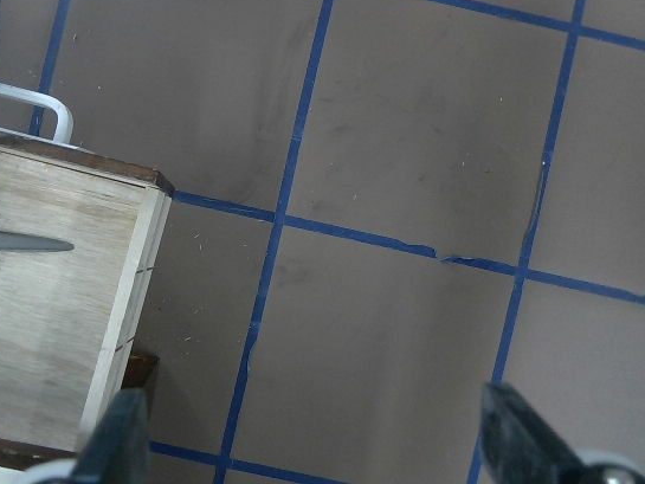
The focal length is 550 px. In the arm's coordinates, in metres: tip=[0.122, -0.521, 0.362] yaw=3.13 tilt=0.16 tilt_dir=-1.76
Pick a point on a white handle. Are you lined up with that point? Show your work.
White handle: pixel (65, 122)
Spot straight below the gripper: (275, 282)
Offset right in the picture ~ -0.145 m
Offset up in the picture ~ 0.127 m
Picture right, in the arm's axes = (cos(yaw), sin(yaw)) = (cos(3.13), sin(3.13)) = (-1.000, 0.012)
Picture up, in the arm's axes = (-sin(yaw), cos(yaw)) = (-0.012, -1.000)
Move = offset right * picture right + offset up * picture up = -0.145 * (-1.000, 0.012) + 0.127 * (-0.012, -1.000) = (0.143, -0.129) m
Target = tip + move = (0.122, -0.521) + (0.143, -0.129) = (0.265, -0.650) m
Length of the move = sqrt(0.143**2 + (-0.129)**2) = 0.193 m
Lined up (within 0.02 m)? 0.193 >= 0.02, so no
